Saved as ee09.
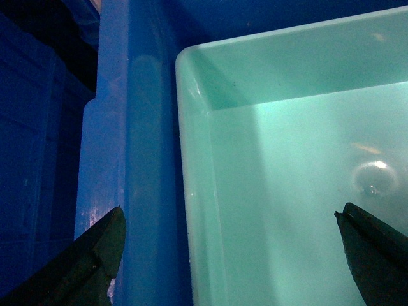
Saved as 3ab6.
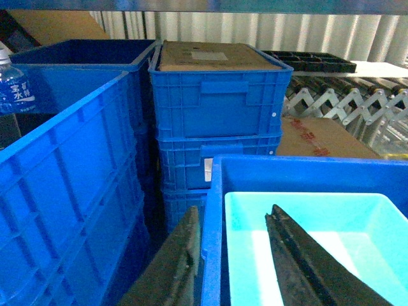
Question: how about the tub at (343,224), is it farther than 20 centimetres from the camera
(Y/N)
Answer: Y

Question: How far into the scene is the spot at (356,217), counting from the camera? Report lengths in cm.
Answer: 52.5 centimetres

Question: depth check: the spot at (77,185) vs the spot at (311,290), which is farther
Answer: The spot at (77,185)

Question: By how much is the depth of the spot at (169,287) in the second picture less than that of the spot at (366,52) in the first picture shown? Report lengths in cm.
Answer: 13.1 centimetres

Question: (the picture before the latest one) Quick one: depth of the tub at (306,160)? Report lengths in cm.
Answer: 23.9 centimetres

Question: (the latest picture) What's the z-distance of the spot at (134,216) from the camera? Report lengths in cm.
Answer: 58.7 centimetres

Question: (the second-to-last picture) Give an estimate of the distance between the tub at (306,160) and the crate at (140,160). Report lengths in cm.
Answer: 16.6 centimetres

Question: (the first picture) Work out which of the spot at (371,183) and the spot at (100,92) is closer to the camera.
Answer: The spot at (100,92)

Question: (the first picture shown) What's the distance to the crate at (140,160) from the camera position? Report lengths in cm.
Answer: 12.4 centimetres

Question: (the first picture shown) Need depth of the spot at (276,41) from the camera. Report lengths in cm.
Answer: 19.3 centimetres

